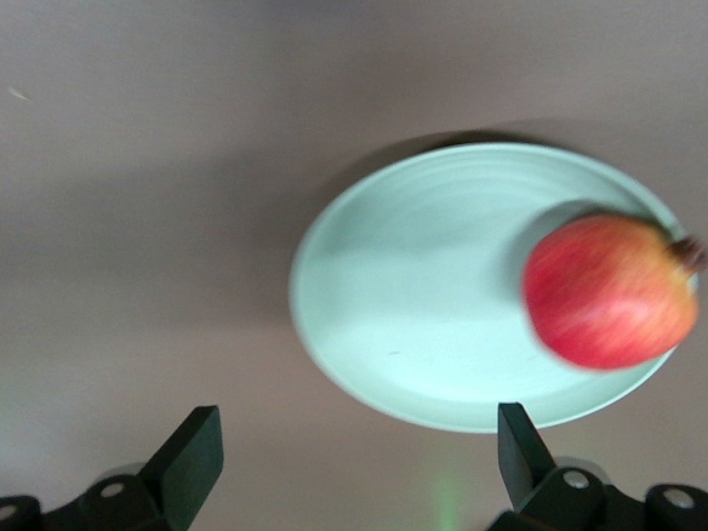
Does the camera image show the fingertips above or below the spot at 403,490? In the camera image, the fingertips are above the spot at 403,490.
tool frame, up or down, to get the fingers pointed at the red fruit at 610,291 Shift up.
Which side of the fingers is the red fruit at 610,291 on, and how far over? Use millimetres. 99 mm right, approximately.
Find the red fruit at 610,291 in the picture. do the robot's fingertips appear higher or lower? The robot's fingertips are lower in the picture.
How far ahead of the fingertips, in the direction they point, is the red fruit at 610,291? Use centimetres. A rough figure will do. About 3 cm, forward only.
